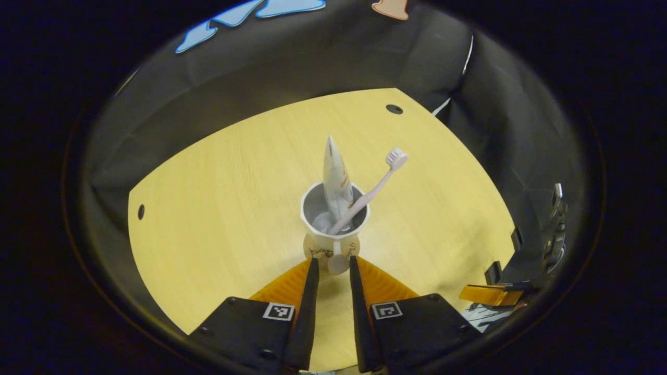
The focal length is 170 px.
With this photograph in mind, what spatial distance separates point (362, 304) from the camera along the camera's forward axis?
2.53 inches

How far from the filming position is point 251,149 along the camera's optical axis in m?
0.28

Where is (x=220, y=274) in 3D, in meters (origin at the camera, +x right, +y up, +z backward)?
(-0.176, -0.151, -0.178)

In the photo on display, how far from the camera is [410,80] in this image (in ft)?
1.22

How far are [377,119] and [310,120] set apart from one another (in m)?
0.15

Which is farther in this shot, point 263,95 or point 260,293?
point 263,95

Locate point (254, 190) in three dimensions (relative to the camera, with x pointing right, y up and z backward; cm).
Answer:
(-12.8, -0.3, -24.6)

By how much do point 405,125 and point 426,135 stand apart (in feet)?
0.19

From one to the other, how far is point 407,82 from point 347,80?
8.13 inches

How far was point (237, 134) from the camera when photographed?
12.06 inches

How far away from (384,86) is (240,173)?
1.608 ft

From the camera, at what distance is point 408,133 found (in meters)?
0.33

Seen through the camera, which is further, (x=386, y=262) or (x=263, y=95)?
(x=263, y=95)

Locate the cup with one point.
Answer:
[334,229]

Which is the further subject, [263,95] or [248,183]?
[263,95]

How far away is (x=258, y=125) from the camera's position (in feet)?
1.04

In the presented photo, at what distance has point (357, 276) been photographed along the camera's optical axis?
0.10 metres

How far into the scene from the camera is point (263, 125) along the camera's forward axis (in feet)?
1.04
